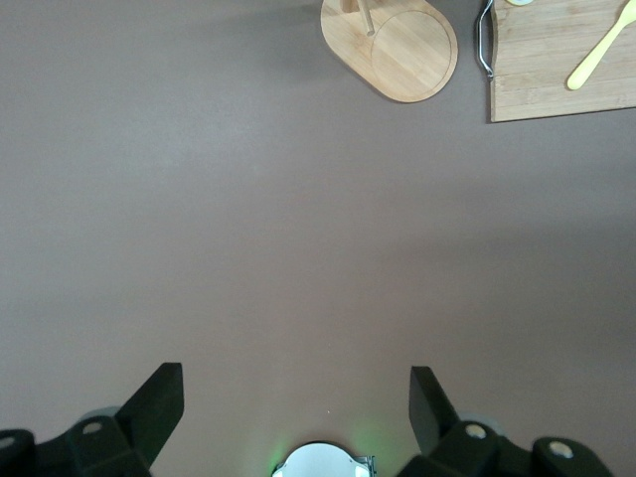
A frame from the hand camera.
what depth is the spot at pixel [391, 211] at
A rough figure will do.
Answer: ~633 millimeters
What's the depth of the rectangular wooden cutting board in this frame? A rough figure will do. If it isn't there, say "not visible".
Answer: ~566 millimeters
